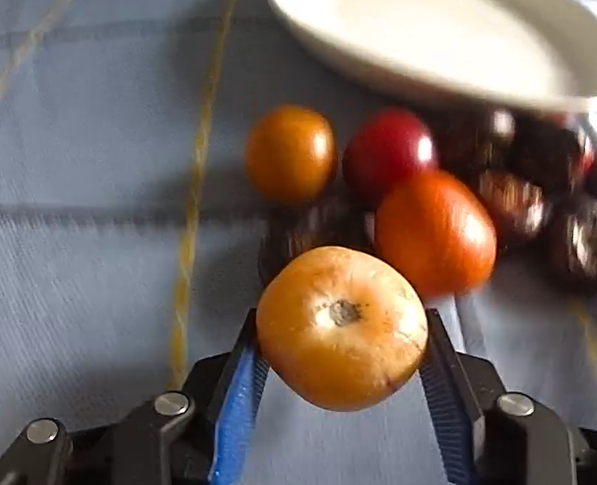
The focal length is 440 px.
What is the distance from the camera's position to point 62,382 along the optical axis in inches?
5.44

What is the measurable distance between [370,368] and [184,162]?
0.472 ft

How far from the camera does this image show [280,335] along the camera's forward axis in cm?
9.6

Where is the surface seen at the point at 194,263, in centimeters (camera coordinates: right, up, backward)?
(-4.1, -0.9, -16.9)

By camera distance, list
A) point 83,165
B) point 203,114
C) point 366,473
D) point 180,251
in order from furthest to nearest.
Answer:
1. point 203,114
2. point 83,165
3. point 180,251
4. point 366,473

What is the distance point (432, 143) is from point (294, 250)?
0.073 m

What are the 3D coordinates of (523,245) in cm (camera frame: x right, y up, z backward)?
(9.8, -0.2, -17.5)

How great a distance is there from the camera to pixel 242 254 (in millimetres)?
172

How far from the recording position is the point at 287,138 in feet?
0.536

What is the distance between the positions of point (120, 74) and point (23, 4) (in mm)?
201

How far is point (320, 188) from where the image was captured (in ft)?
0.562

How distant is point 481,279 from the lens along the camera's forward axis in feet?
0.467

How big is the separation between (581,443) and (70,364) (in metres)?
0.157

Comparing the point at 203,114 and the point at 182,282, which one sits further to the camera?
the point at 203,114

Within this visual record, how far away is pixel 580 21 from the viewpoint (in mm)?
265

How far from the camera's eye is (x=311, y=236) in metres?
0.151

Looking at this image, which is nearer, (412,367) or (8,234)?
(412,367)

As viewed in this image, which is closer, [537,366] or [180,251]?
[537,366]

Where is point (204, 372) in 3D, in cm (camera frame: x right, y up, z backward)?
(-2.1, -2.9, -9.4)

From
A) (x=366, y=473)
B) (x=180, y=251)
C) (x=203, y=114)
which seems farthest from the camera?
(x=203, y=114)

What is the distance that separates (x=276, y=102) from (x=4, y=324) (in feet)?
0.564

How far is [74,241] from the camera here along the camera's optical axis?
0.173 m

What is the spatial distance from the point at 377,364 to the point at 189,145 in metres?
0.153
